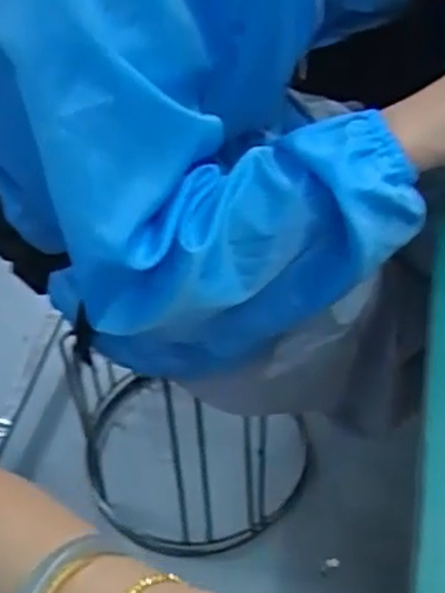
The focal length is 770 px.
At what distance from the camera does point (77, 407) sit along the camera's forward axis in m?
1.170

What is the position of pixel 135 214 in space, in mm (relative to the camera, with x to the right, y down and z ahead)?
(-51, -48, 459)

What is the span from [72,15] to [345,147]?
17.6cm

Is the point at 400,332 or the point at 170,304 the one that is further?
the point at 400,332

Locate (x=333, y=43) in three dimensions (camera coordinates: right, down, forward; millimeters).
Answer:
(150, -342, 1041)

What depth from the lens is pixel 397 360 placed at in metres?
0.782

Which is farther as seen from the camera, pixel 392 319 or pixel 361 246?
pixel 392 319

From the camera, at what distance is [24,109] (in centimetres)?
46.1

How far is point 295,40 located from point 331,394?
15.06 inches

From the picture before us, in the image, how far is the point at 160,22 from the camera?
445 millimetres

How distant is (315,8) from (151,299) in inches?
12.41

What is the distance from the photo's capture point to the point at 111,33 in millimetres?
430

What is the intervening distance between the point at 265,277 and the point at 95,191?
0.129 meters

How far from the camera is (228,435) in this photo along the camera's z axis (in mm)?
1288

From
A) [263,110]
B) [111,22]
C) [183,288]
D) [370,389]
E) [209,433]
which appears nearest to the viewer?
[111,22]

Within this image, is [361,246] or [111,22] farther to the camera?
[361,246]

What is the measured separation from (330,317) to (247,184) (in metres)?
0.273

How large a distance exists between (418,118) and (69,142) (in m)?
0.225

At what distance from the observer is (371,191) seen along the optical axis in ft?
1.503

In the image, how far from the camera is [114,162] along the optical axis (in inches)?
17.52

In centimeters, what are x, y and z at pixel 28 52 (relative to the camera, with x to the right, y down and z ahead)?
(-10.4, -13.1, 42.4)

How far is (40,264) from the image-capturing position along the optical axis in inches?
29.72

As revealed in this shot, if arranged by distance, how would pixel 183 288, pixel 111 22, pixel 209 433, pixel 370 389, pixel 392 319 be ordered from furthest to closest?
pixel 209 433 → pixel 370 389 → pixel 392 319 → pixel 183 288 → pixel 111 22
